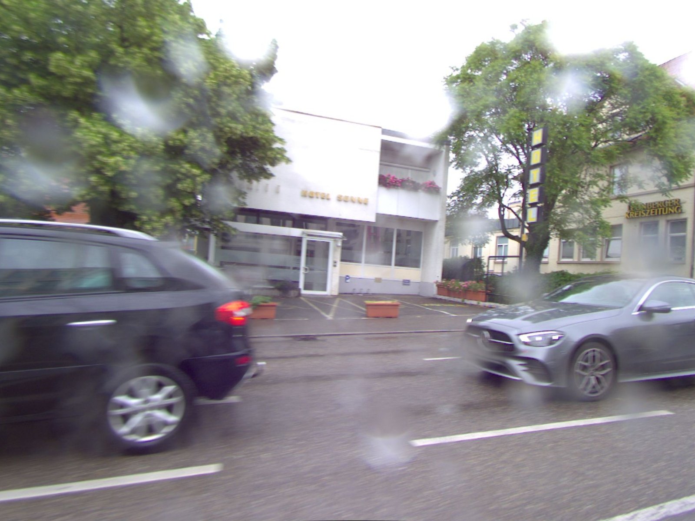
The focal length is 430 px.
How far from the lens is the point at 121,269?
11.4 ft

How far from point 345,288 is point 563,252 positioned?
54.6 ft

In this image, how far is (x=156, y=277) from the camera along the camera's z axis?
405 centimetres

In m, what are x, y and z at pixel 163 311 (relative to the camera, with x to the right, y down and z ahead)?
(-1.40, 0.37, 3.28)

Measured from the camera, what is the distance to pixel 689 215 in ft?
65.6

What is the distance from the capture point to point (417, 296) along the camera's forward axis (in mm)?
17517

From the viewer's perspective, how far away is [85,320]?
305cm

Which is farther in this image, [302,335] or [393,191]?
[393,191]

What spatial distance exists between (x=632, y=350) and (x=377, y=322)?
6096 mm

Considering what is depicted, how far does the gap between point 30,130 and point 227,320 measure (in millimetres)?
8772

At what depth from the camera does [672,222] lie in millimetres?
21132

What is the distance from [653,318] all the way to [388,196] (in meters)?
14.2

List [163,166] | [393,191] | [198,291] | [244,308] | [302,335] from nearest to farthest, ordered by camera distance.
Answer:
[198,291], [244,308], [302,335], [163,166], [393,191]

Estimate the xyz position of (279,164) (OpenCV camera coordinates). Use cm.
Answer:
(-270, -370, 1728)

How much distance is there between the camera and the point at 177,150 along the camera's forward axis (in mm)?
10809

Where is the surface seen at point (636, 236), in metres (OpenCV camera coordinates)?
(15.48, -1.25, 22.52)

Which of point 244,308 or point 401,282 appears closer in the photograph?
point 244,308

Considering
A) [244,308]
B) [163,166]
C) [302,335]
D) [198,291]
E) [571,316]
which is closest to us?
[198,291]

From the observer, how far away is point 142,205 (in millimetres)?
9860

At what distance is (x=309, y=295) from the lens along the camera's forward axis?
612 inches

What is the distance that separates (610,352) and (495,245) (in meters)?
30.5

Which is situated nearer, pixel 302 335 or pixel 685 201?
pixel 302 335

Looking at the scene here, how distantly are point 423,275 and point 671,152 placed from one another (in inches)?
424
